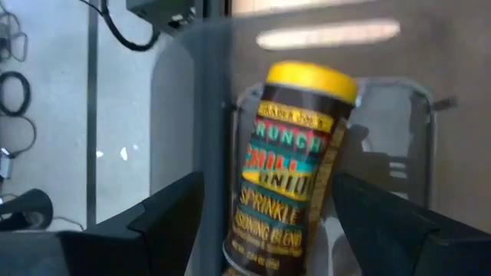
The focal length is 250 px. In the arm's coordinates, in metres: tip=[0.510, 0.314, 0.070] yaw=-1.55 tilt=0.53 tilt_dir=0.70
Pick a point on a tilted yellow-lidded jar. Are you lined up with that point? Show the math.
Tilted yellow-lidded jar: pixel (295, 153)
Spot straight below the gripper: (274, 182)
Offset right in the image ≈ 0.010 m
Offset up in the image ≈ 0.013 m
Image right, in the arm's axes = (cos(yaw), sin(yaw)) = (cos(-1.55), sin(-1.55)) = (0.021, -1.000)
Image up, in the arm's axes = (-sin(yaw), cos(yaw)) = (1.000, 0.021)
Move = offset right × image right + offset up × image up = 0.010 × (0.021, -1.000) + 0.013 × (1.000, 0.021) = (0.013, -0.010) m
Goal = tip + move = (0.510, 0.314) + (0.013, -0.010) = (0.523, 0.304) m
Distance to move = √(0.013² + (-0.010)²) = 0.016 m
Lined up (within 0.02 m)? 0.016 < 0.02, so yes
